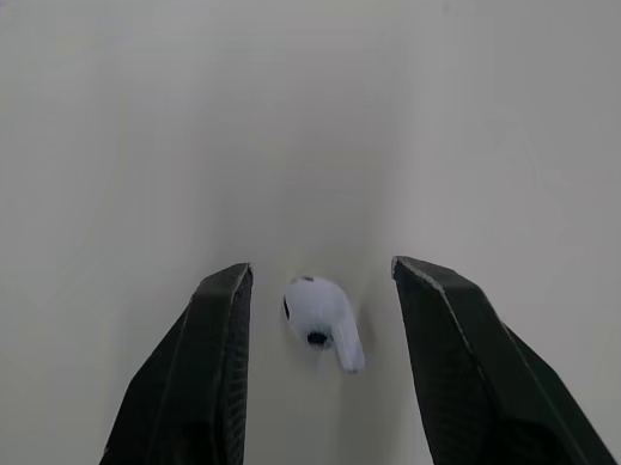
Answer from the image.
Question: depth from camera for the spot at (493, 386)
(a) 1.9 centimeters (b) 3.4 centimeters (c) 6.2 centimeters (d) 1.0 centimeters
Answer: (c)

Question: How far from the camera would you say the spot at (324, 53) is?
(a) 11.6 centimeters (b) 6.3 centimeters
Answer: (a)

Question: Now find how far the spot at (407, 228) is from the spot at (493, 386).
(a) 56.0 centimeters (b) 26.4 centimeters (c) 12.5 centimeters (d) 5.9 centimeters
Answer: (d)

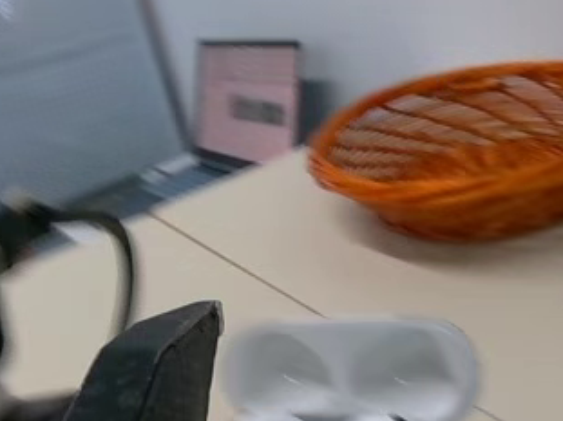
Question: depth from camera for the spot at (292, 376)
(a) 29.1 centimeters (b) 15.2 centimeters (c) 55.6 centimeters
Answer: (b)

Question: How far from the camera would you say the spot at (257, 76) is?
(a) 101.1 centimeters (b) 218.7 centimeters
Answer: (a)

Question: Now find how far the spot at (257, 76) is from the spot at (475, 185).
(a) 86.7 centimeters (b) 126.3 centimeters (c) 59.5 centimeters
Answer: (c)

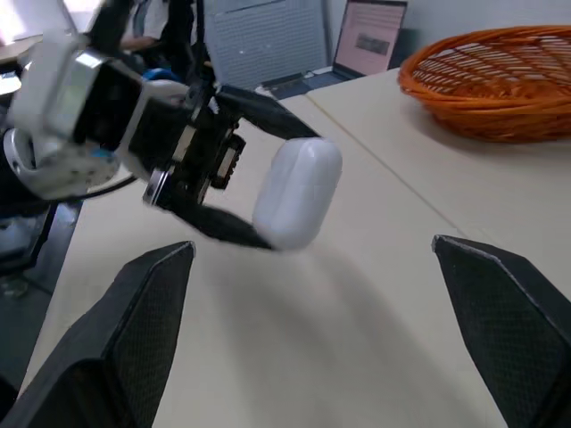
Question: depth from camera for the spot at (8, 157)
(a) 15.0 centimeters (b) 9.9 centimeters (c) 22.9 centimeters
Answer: (c)

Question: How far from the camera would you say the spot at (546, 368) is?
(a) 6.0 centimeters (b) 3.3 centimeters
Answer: (a)

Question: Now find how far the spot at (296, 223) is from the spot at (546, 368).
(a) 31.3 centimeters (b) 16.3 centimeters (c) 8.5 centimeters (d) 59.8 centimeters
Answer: (c)

